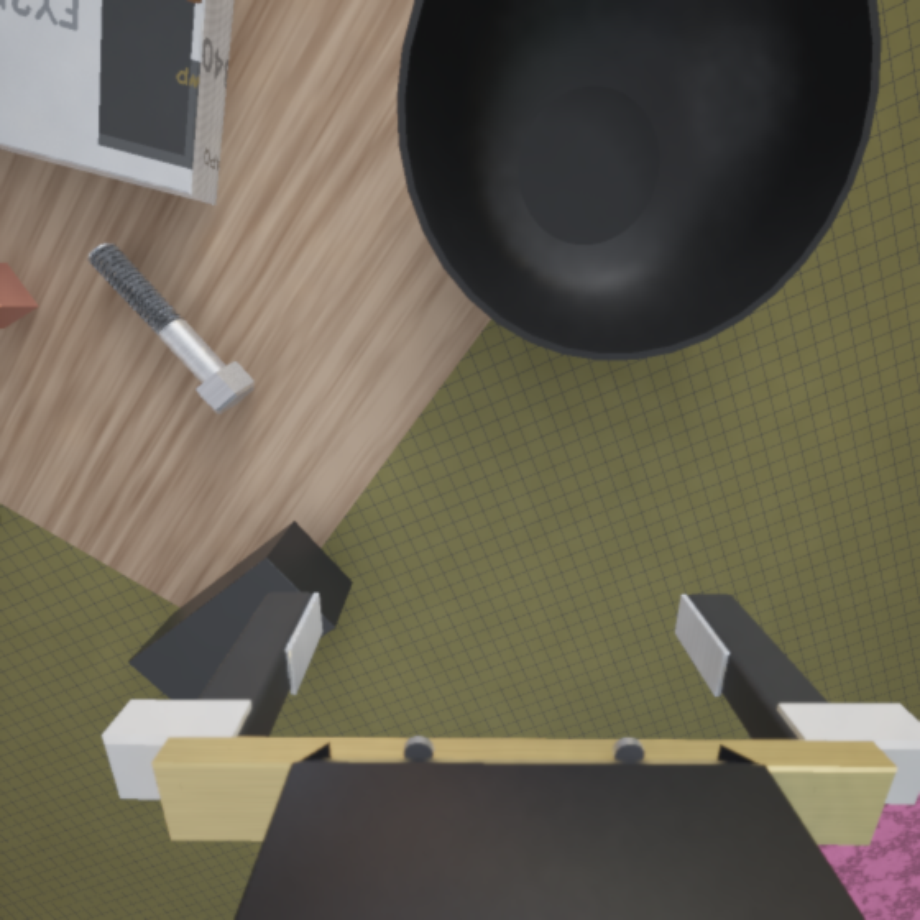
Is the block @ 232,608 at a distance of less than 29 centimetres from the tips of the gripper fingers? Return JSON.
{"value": true}
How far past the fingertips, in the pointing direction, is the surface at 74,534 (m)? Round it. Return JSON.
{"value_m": 0.16}
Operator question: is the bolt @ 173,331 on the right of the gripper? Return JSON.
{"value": false}
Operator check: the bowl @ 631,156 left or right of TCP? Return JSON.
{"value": "right"}
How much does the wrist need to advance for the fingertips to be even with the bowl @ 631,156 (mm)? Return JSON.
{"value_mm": 163}
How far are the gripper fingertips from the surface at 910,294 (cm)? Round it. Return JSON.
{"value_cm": 30}
